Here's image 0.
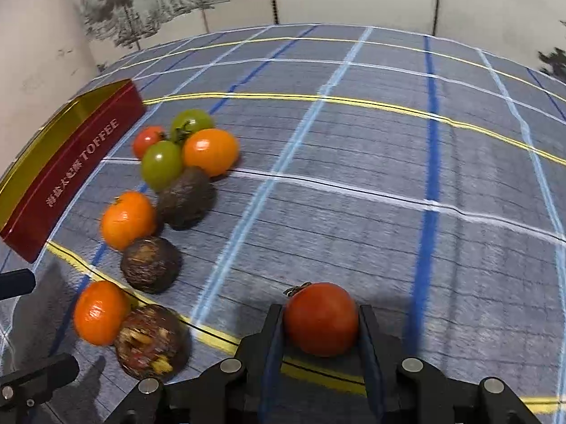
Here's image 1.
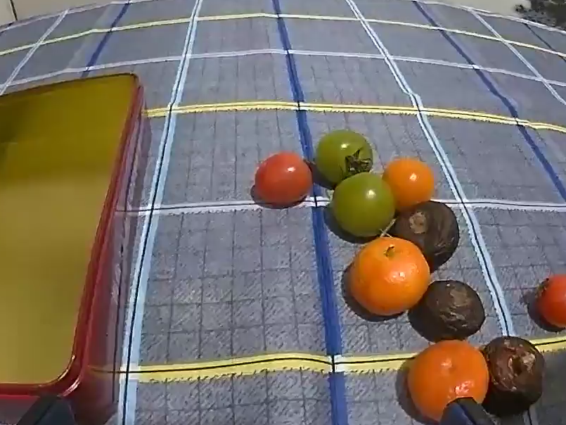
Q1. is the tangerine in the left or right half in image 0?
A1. Left.

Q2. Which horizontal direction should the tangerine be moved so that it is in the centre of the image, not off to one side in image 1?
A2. Left.

